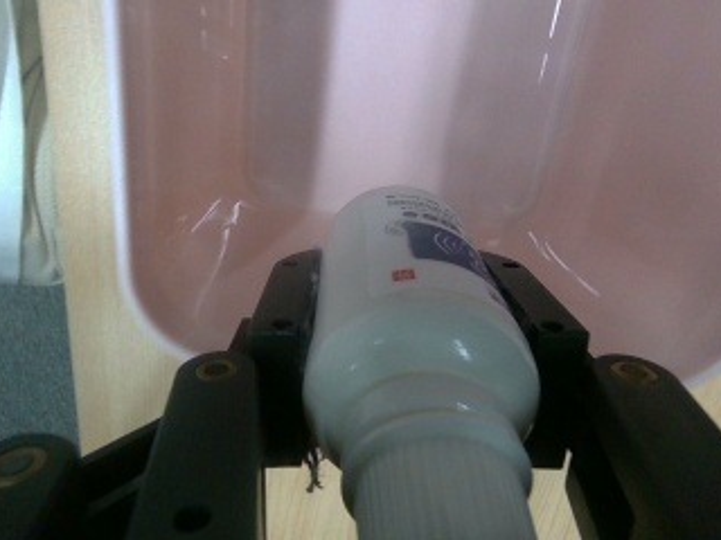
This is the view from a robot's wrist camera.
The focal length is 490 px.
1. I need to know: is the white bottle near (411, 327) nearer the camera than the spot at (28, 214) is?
Yes.
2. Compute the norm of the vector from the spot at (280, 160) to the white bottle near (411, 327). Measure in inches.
Roughly 6.9 inches.
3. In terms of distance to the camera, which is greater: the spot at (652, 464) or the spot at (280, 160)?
The spot at (280, 160).
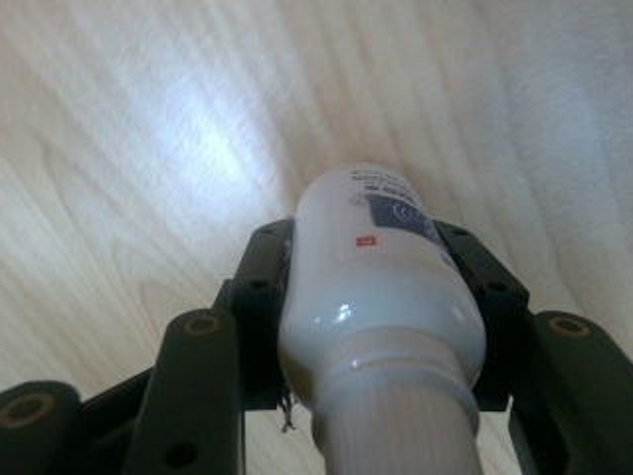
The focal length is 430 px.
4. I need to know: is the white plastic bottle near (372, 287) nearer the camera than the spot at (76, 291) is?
Yes.
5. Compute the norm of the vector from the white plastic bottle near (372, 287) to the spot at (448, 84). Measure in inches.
Roughly 2.5 inches.
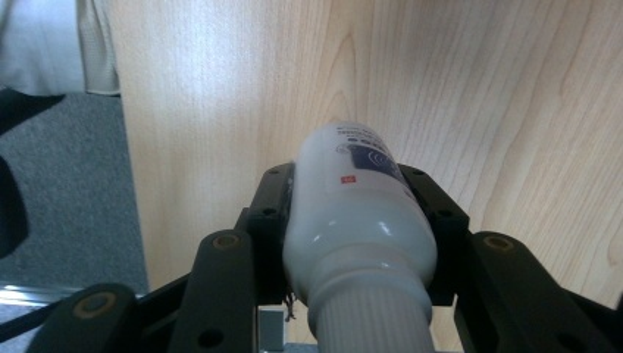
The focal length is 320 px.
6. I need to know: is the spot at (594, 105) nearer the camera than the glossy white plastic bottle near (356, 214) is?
No.
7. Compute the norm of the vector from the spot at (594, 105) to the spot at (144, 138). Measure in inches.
Roughly 10.7 inches.
